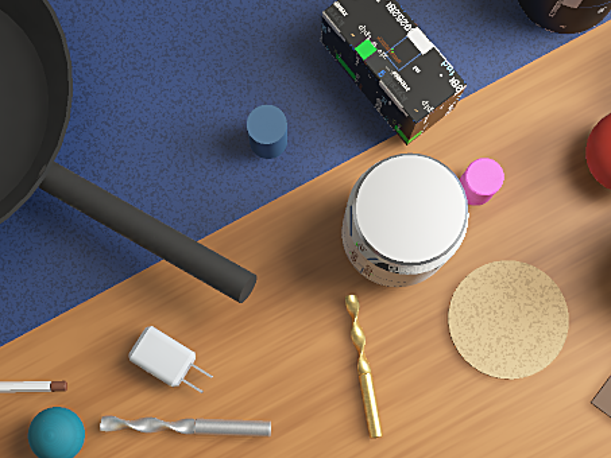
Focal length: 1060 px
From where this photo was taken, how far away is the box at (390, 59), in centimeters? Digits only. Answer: 73.8
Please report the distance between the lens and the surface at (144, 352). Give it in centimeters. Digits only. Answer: 74.1
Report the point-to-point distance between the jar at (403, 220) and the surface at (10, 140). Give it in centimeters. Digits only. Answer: 30.7
